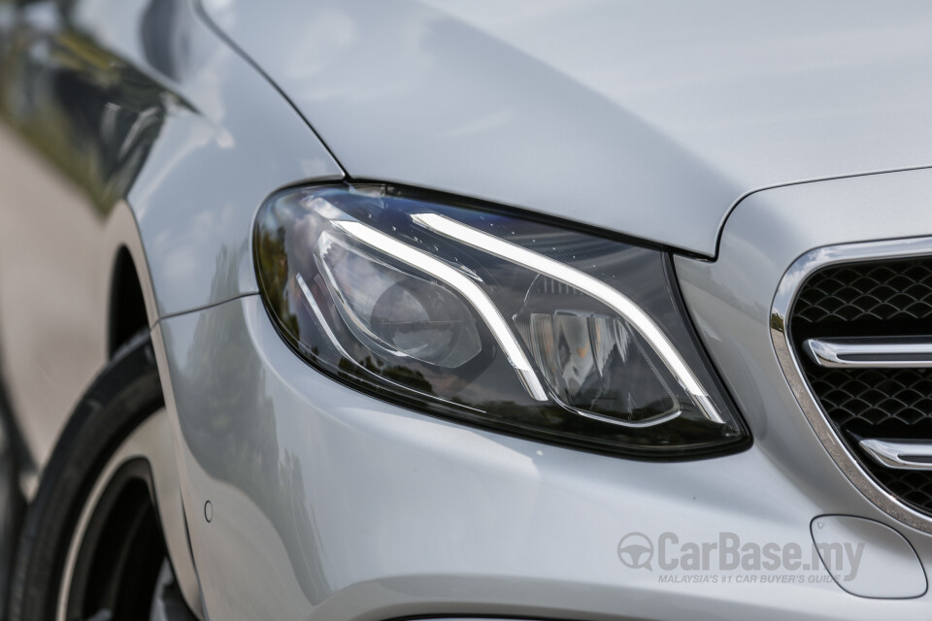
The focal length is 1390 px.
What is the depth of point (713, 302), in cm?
139.3
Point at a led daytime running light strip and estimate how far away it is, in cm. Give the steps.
Location: (584, 286)
Edge pixels: (416, 213), (721, 417)
Size in pixels = sqrt((721 - 416)^2 + (417 - 213)^2) = 367 px
Physical size ≈ 37.0 cm
Distance = focal length * physical size / size in pixels = 1390 * 37.0 / 367 = 140.1 cm
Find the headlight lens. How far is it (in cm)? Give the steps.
Location: (492, 321)
Edge pixels: (255, 240), (745, 430)
Size in pixels = sqrt((745 - 255)^2 + (430 - 240)^2) = 526 px
Physical size ≈ 53.0 cm
Distance = focal length * physical size / size in pixels = 1390 * 53.0 / 526 = 140.1 cm
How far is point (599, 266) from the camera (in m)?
1.406
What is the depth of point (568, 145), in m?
1.455
